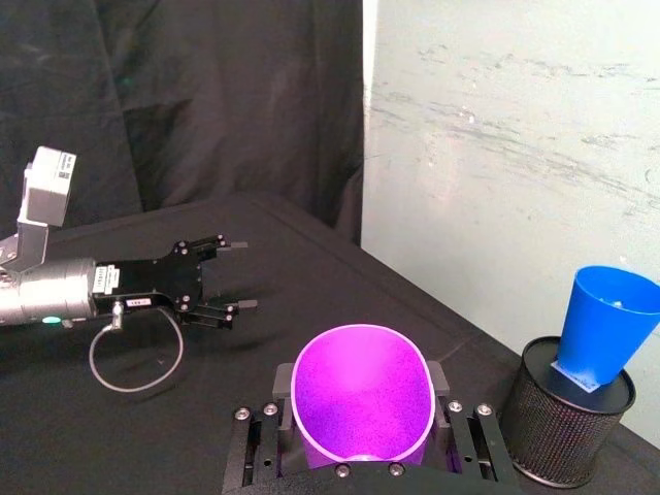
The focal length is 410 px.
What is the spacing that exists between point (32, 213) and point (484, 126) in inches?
27.48

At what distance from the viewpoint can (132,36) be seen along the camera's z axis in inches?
26.08

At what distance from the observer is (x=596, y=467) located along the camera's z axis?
361mm

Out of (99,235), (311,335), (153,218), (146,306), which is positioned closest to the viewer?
(146,306)

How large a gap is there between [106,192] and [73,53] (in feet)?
0.764

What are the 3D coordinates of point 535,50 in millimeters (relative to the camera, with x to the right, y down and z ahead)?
(320, -308, 624)

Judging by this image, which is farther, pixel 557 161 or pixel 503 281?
pixel 503 281

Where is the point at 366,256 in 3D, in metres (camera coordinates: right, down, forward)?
(0.062, 0.013, 0.671)

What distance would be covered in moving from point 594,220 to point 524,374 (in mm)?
400

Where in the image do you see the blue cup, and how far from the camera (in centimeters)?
[608, 326], 29.0 centimeters

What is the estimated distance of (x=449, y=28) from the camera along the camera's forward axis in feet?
2.441

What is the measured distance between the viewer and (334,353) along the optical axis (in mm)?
164

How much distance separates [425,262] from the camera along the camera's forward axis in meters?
0.974

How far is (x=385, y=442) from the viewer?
0.562ft

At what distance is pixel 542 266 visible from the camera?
0.713 m

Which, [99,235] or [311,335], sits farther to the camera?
[99,235]

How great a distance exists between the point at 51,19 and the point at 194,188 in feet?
1.164

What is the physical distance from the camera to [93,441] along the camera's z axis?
0.371 m
